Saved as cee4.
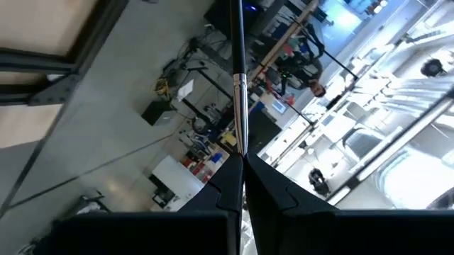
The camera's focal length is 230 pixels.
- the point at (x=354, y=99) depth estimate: 13.4 feet
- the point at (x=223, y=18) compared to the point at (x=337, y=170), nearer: The point at (x=223, y=18)
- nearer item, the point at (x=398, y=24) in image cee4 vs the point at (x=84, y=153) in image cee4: The point at (x=84, y=153) in image cee4
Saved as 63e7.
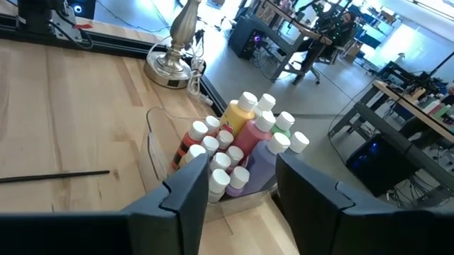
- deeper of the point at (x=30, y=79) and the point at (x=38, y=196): The point at (x=30, y=79)
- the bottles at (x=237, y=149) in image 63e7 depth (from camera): 1.2 feet
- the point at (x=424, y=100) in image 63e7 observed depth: 7.9 feet
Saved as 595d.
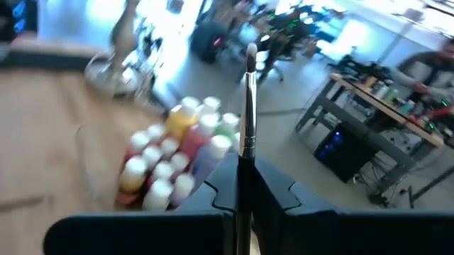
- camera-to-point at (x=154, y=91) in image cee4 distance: 9.5 feet
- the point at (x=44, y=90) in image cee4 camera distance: 1.1 feet
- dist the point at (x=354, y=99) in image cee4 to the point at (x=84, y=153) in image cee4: 13.8 feet
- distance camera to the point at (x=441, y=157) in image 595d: 9.8 feet
